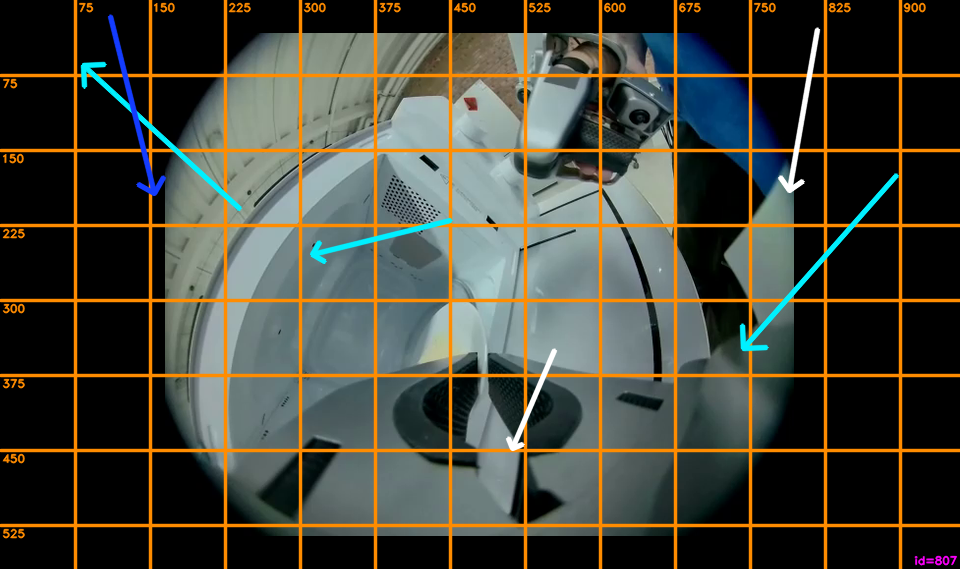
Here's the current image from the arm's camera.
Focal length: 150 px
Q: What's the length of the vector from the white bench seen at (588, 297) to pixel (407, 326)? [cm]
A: My estimate is 34.4 centimetres.
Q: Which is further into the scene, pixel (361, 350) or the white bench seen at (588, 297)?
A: pixel (361, 350)
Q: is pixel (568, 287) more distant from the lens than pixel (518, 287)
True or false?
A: false
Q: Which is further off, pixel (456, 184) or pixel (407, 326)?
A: Pixel (407, 326), it's more distant.
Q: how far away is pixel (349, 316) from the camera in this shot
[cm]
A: 23.9 centimetres, roughly.
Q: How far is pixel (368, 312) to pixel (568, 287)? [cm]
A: About 36.0 centimetres, straight-line.
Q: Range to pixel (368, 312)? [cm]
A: 26.9 centimetres or so.
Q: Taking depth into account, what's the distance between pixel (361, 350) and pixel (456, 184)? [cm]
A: My estimate is 34.4 centimetres.
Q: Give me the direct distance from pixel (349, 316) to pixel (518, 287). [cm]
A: Best guess: 32.6 centimetres.
